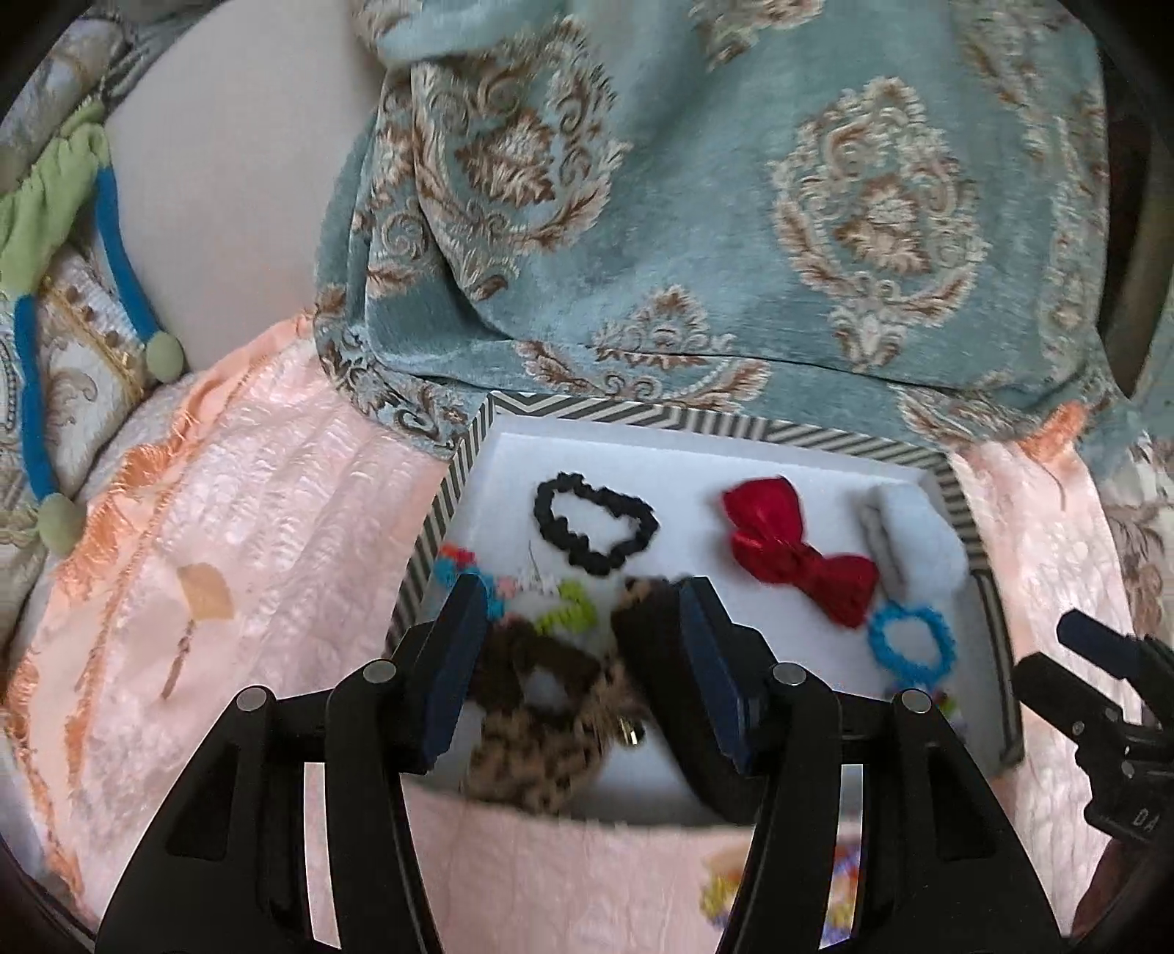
| the teal patterned fabric at 833,213 distance from viewpoint (mm) | 262 |
| sensor-to-red bow at 764,508 distance (mm) | 234 |
| the black scrunchie at 556,531 est. width (mm) | 67 |
| the black scrunchie at 556,531 distance to camera (mm) | 245 |
| distance between the black scrunchie at 556,531 and the red bow at 764,508 (mm) | 115 |
| the striped tray at 532,405–the teal patterned fabric at 833,213 distance (mm) | 274 |
